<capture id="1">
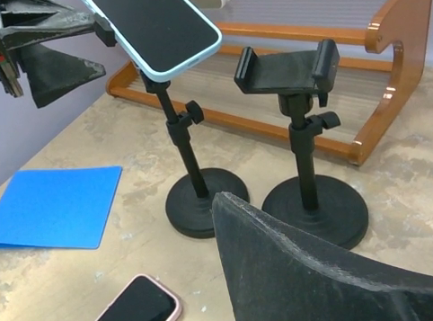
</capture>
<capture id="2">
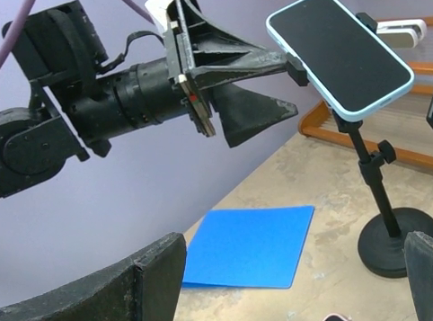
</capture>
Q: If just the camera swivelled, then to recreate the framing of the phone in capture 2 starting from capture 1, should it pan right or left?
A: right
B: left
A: B
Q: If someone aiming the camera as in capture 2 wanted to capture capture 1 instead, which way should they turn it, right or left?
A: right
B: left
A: A
